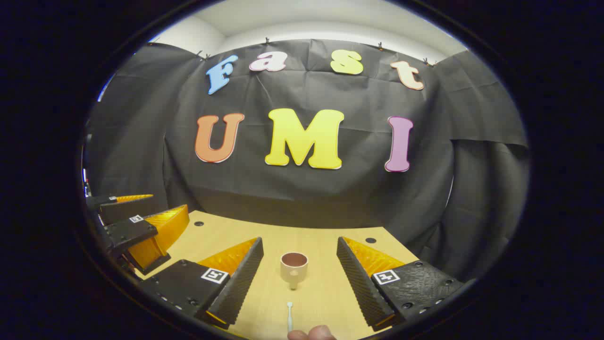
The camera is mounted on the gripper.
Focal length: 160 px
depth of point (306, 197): 69.7 cm.
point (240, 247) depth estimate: 11.8 cm.
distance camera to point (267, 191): 69.7 cm.
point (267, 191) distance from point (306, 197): 18.7 cm.
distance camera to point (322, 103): 68.5 cm.
